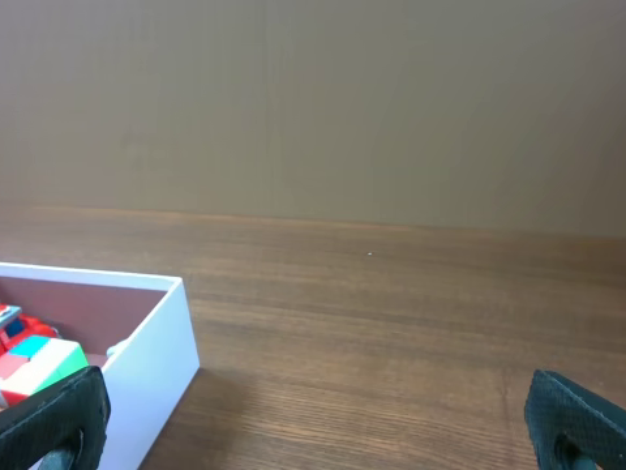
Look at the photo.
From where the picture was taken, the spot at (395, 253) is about 54.4 centimeters away.
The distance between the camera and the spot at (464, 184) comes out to 58.0 centimeters.
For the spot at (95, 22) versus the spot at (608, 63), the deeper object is the spot at (95, 22).
